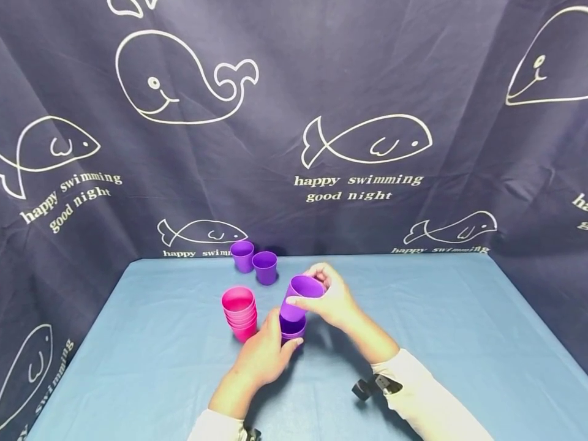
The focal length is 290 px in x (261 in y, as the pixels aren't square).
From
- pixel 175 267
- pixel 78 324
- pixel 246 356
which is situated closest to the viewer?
pixel 246 356

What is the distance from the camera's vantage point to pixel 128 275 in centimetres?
76.6

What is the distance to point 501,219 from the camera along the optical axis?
2.355 feet

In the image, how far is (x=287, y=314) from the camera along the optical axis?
53.4cm

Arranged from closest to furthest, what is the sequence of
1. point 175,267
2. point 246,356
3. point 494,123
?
point 246,356 → point 494,123 → point 175,267

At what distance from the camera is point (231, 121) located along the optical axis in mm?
496

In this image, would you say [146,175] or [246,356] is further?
[146,175]

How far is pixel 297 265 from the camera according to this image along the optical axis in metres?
0.770

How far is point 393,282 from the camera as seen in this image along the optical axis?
741 mm

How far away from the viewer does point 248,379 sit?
0.437 metres

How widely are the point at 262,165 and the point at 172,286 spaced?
445 mm

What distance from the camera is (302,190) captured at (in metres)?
0.614

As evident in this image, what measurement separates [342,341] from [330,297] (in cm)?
18.0

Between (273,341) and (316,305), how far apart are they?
0.348ft

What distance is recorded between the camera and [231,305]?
0.528 metres

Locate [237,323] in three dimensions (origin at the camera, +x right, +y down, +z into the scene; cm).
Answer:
(-10.7, 21.5, 53.6)

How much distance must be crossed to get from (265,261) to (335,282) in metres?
0.237

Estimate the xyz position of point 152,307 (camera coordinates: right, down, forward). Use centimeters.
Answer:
(-34.4, 23.4, 68.5)

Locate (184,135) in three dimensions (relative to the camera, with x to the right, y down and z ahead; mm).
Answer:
(-202, -174, 521)

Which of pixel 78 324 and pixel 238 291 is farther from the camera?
pixel 78 324

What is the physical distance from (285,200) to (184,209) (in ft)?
0.828

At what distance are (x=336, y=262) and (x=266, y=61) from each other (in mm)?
568
